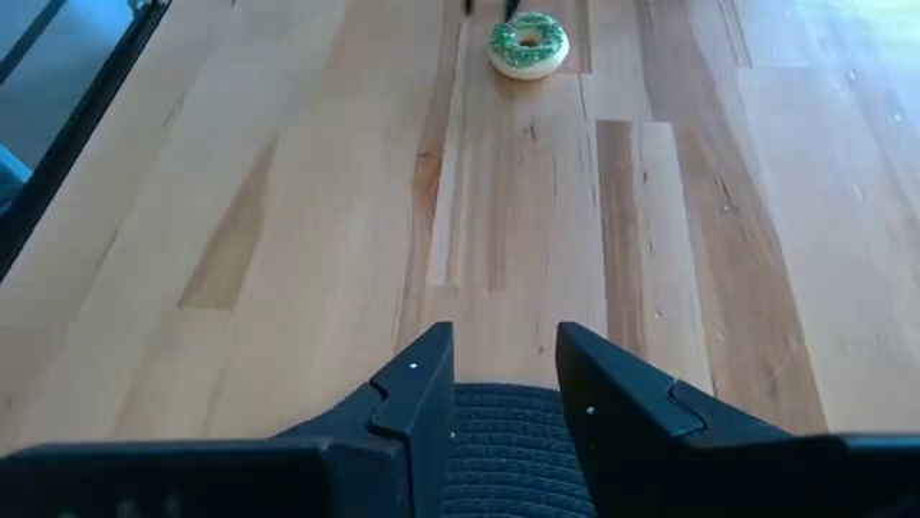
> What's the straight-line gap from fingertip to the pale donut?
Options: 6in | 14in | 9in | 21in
9in
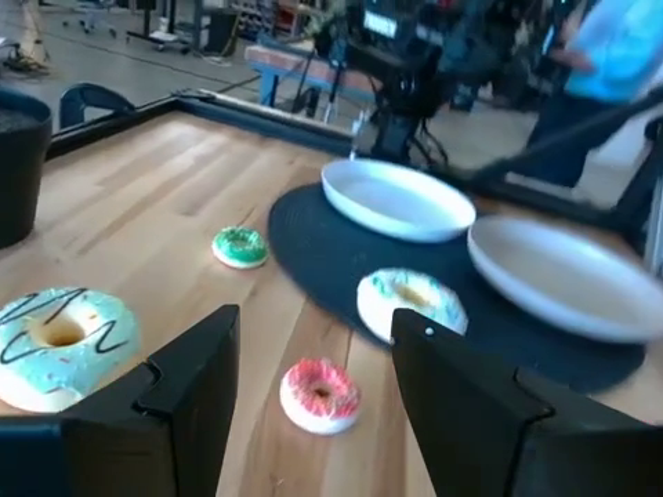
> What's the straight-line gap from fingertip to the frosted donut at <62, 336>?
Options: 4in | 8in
8in
